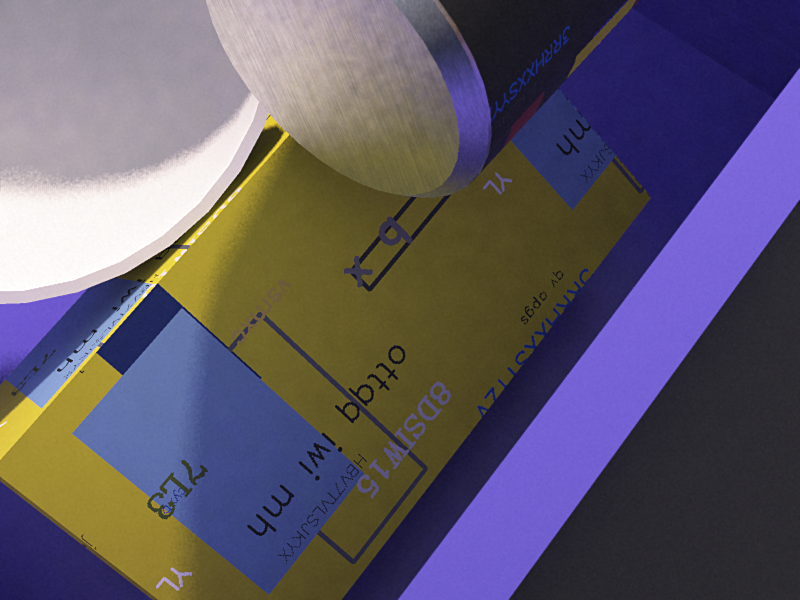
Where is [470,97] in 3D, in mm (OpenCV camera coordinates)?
(13, -37, 222)

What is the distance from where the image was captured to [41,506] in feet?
0.879

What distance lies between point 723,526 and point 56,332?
0.201m

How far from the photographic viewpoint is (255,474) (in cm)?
28.9

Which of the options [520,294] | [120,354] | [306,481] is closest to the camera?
[120,354]

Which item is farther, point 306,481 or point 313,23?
point 306,481

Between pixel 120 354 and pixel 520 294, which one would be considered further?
pixel 520 294

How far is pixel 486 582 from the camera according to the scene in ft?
0.618

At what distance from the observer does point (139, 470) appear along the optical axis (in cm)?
27.7

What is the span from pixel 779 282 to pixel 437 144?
0.618ft

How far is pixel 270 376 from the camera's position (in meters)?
0.290

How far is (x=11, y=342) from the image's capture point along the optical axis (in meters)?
0.377

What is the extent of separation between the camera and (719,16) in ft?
1.267

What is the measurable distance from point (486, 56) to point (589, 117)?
0.614 feet

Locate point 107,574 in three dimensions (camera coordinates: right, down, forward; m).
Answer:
(-0.086, 0.081, 0.354)

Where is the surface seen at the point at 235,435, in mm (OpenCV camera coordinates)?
(-39, 32, 287)

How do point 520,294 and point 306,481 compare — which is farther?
point 520,294

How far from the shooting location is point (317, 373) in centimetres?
29.5

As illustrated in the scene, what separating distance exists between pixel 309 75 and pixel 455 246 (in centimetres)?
7.7

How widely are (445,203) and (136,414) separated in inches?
3.69

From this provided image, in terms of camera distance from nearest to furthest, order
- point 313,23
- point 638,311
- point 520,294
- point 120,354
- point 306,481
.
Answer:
point 638,311, point 313,23, point 120,354, point 306,481, point 520,294

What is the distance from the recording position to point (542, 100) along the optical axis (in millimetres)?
247

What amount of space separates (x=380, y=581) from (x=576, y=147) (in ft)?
0.450
